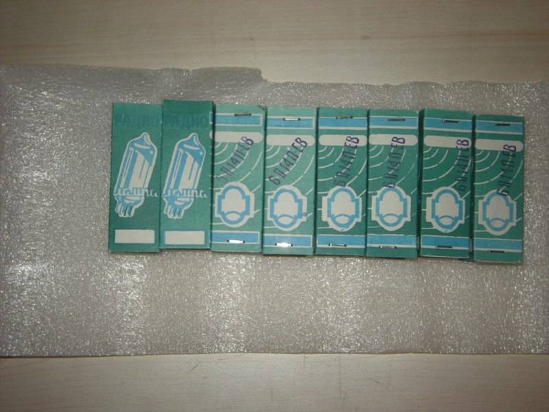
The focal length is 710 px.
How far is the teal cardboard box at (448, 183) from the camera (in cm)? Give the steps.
Edge pixels: (447, 110), (444, 257)
Physical size ~ 8.4 cm
Apparent size = sqrt((447 - 444)**2 + (257 - 110)**2) = 147 px
Depth = focal length * physical size / apparent size = 710 * 8.4 / 147 = 40.6 cm
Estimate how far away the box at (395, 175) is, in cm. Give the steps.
Edge pixels: (394, 109), (391, 257)
Physical size ~ 8.4 cm
Apparent size = sqrt((394 - 391)**2 + (257 - 109)**2) = 148 px
Depth = focal length * physical size / apparent size = 710 * 8.4 / 148 = 40.3 cm
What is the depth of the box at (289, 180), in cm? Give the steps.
Edge pixels: (291, 107), (288, 255)
Physical size ~ 8.4 cm
Apparent size = sqrt((291 - 288)**2 + (255 - 107)**2) = 148 px
Depth = focal length * physical size / apparent size = 710 * 8.4 / 148 = 40.3 cm
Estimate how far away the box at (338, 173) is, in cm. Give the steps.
Edge pixels: (343, 107), (340, 256)
Physical size ~ 8.4 cm
Apparent size = sqrt((343 - 340)**2 + (256 - 107)**2) = 149 px
Depth = focal length * physical size / apparent size = 710 * 8.4 / 149 = 40.0 cm
